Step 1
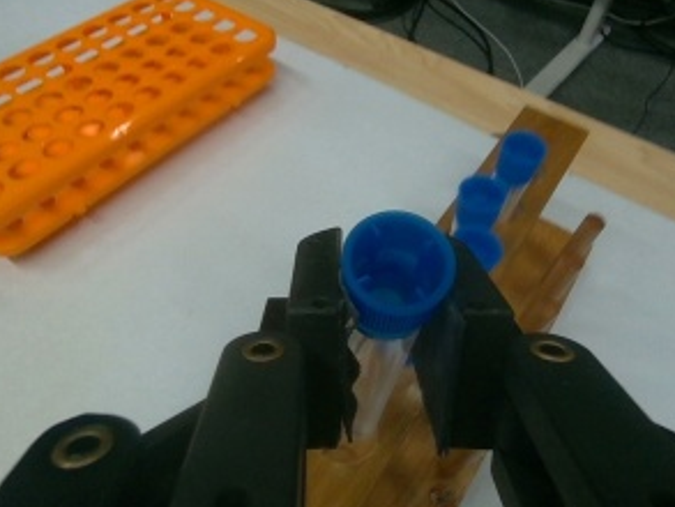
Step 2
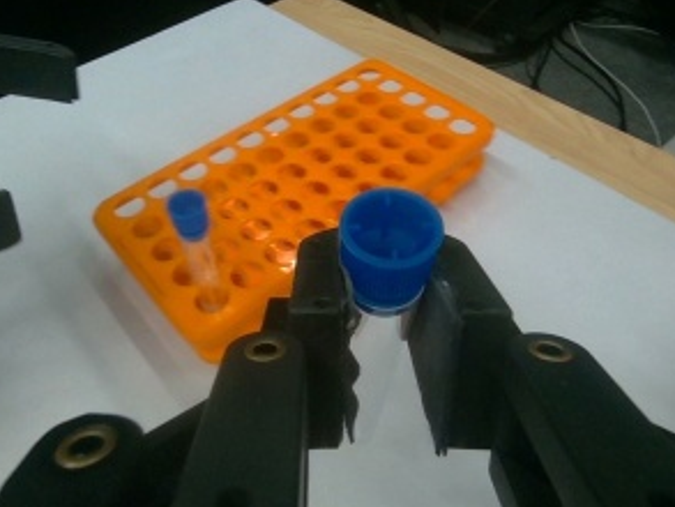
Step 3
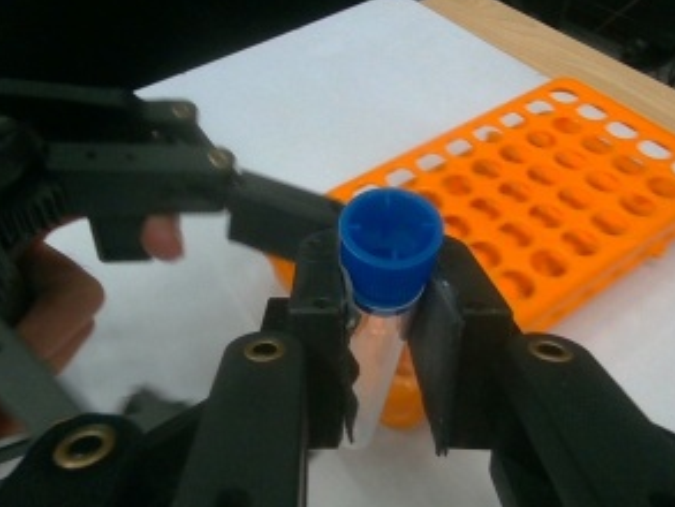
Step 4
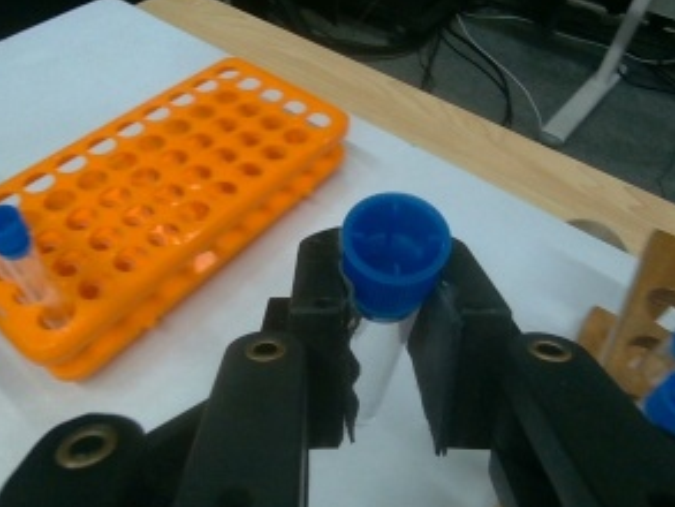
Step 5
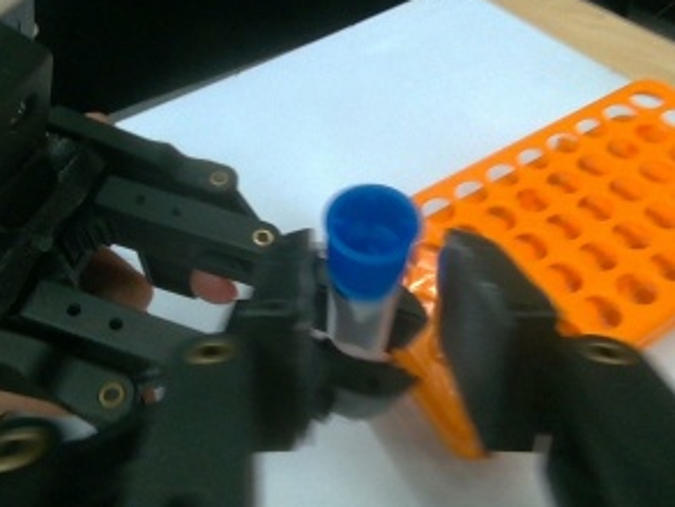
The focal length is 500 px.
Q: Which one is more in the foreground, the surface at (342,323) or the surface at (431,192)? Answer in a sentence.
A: It's the surface at (342,323).
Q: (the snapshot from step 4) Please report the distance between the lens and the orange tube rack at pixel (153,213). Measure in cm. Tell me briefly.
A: Approximately 28.9cm.
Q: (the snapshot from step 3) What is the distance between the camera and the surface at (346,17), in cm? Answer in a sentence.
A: I'd estimate 50.5cm.
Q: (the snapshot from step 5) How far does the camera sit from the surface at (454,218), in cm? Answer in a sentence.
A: It's about 26.6cm away.
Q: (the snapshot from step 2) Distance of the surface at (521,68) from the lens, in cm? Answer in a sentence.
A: I'd estimate 159.5cm.
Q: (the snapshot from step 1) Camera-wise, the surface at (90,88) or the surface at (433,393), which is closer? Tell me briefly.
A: The surface at (433,393).
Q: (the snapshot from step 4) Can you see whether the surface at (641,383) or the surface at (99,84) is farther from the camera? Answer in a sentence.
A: The farther one is the surface at (99,84).
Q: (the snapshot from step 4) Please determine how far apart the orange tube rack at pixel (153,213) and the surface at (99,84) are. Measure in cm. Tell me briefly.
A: Roughly 22.7cm in a straight line.
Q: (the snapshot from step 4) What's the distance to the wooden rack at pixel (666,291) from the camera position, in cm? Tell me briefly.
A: Around 21.9cm.
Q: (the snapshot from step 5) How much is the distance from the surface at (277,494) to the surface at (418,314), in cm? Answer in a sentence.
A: It comes to 15.5cm.
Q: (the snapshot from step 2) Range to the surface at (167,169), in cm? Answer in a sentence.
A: Its depth is about 31.7cm.
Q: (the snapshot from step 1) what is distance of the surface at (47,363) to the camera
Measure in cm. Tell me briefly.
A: Roughly 26.2cm from the viewpoint.
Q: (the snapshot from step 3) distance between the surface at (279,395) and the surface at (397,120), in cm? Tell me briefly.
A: Looks like 36.4cm.
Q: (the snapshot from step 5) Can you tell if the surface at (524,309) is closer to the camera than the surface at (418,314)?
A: yes
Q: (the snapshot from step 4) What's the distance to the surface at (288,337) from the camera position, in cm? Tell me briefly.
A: Depth: 7.2cm.
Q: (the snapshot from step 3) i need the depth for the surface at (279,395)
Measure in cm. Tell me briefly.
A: Estimated at 6.1cm.
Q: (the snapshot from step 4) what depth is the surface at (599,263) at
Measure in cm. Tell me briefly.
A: Approximately 33.5cm.
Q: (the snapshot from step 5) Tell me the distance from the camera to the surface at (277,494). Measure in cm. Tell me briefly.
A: Depth: 24.0cm.
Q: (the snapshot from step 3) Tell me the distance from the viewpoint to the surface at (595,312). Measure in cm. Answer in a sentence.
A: Its depth is about 28.4cm.
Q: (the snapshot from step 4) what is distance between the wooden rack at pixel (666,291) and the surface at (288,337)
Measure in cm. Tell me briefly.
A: Roughly 21.0cm in a straight line.
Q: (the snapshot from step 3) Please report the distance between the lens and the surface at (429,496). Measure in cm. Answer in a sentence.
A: It's 23.1cm away.
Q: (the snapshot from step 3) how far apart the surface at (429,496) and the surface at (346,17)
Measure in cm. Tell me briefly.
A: About 44.7cm, straight-line.
